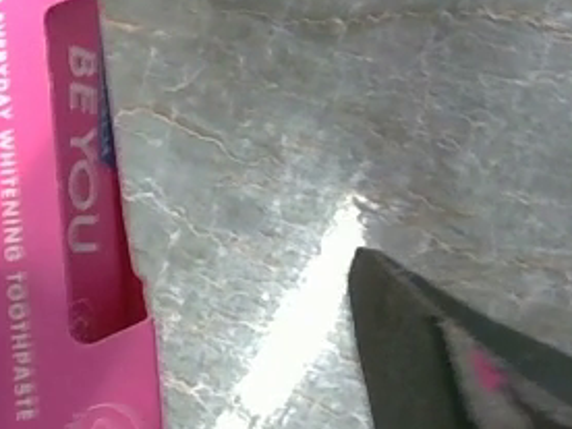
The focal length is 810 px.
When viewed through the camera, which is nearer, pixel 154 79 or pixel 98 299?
pixel 98 299

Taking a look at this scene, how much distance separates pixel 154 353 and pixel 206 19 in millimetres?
191

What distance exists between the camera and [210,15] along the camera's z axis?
0.310 metres

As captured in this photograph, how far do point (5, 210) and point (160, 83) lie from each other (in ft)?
0.608

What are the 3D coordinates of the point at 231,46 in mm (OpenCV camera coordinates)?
(-21, -64, 306)

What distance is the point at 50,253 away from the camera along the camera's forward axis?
142mm

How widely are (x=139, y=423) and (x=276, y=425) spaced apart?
15.5cm

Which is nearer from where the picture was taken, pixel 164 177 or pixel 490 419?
pixel 490 419

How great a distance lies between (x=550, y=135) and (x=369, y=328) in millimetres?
146

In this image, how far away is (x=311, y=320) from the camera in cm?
29.3

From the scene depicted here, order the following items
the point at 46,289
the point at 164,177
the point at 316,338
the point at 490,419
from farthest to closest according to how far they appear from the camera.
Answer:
the point at 164,177 → the point at 316,338 → the point at 46,289 → the point at 490,419

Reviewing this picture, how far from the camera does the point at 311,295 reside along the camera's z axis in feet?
0.961

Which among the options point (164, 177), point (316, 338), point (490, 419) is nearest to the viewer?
point (490, 419)

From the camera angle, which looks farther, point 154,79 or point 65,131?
point 154,79

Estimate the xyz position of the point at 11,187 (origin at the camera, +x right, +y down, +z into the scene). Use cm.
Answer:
(-4.9, -0.5, 14.1)

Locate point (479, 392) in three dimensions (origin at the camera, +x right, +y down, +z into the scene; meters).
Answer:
(0.021, 0.020, 0.096)

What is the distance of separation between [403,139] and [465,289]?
0.053m

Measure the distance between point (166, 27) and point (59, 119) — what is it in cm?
18.3

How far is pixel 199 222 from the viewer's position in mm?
310

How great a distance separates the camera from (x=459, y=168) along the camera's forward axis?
27.5cm

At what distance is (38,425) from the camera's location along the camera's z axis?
140 mm

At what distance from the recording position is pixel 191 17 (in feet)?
1.028

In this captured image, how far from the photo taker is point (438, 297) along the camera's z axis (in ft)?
0.402
